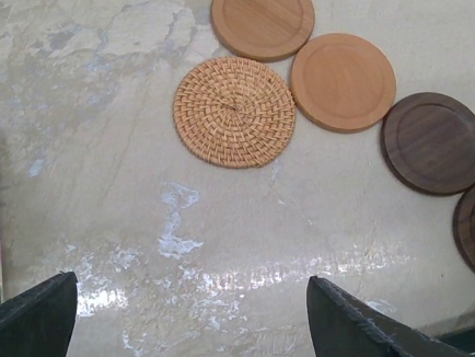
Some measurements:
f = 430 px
(1) Drag the dark coaster located at column 432, row 137 horizontally toward the nearest side edge of the frame. Which of its sides is at the front, right or left?
Solution: right
(2) Rotate the picture 90 degrees anticlockwise: which edge, top or bottom, is the dark coaster located at column 432, row 137 now closer to?
Solution: top
